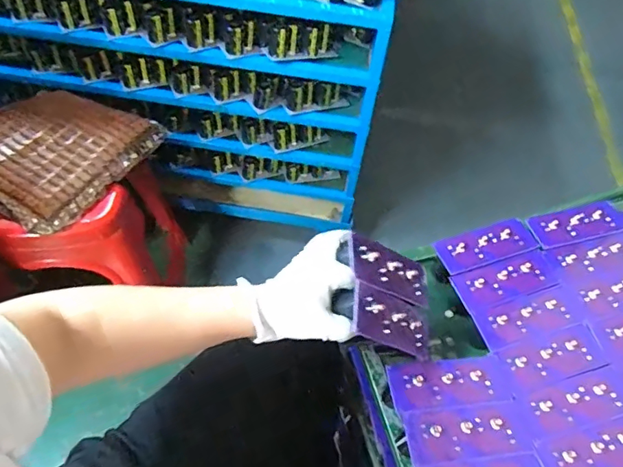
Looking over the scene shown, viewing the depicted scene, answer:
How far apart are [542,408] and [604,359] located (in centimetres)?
10.8

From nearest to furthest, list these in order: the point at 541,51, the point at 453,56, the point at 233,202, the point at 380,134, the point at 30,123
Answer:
the point at 30,123 → the point at 233,202 → the point at 380,134 → the point at 453,56 → the point at 541,51

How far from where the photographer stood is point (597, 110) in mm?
1859

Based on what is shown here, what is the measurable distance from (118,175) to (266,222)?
0.484 meters

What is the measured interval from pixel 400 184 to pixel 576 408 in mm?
1014

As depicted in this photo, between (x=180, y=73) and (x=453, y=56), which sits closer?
(x=180, y=73)

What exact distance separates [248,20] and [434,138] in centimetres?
87.9

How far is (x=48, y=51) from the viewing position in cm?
103.0

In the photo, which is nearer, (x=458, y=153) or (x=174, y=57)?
(x=174, y=57)

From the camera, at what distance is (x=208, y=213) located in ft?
4.274

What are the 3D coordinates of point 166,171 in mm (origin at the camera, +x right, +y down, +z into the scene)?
(-357, -153, 1213)

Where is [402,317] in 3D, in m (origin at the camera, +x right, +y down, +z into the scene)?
(0.098, 0.091, 0.536)

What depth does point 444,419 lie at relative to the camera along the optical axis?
53.9cm

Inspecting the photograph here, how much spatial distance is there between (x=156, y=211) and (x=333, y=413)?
80.0cm

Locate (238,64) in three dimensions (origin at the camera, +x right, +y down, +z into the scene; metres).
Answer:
(-0.138, -0.318, 0.930)

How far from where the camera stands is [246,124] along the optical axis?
1097 millimetres

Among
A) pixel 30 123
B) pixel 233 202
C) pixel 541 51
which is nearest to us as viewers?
pixel 30 123

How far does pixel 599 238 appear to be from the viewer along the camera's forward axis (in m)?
0.687

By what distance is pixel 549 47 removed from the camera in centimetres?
211.8

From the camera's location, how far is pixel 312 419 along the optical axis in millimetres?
652

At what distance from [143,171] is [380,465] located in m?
0.875

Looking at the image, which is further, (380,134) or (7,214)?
(380,134)

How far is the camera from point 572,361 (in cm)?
59.0
